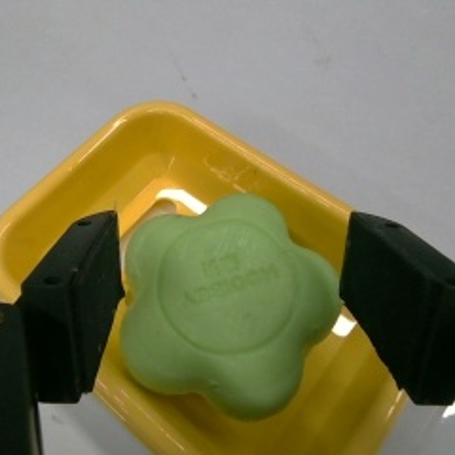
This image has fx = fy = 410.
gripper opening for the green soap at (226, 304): 6 cm
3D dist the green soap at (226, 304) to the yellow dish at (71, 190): 7 cm
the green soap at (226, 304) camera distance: 11 cm
